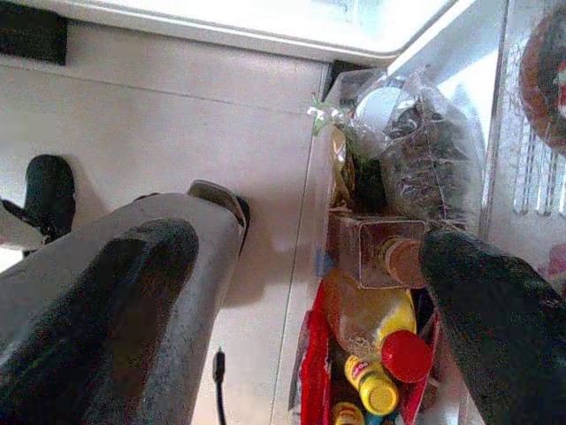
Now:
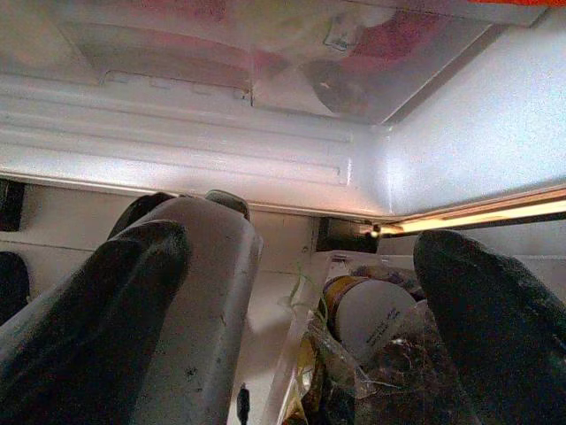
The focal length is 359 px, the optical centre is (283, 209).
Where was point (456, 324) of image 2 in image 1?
on the gripper
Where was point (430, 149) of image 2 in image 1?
out of view
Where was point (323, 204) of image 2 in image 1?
[334, 37]
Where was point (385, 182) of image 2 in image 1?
[389, 18]
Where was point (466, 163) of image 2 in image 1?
out of view
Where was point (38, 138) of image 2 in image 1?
out of view
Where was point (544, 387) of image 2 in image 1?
on the gripper
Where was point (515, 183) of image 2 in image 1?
out of view
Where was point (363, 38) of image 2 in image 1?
out of view
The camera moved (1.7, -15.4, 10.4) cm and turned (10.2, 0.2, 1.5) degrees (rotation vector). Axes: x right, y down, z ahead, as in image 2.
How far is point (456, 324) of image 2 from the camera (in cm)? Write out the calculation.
Match in image 1: it moves with the camera, so can't triangulate
Depth by eye ≈ 8.5 cm
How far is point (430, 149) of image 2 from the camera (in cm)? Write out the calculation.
Match in image 1: out of view, so can't triangulate
Depth by eye ≈ 36.9 cm
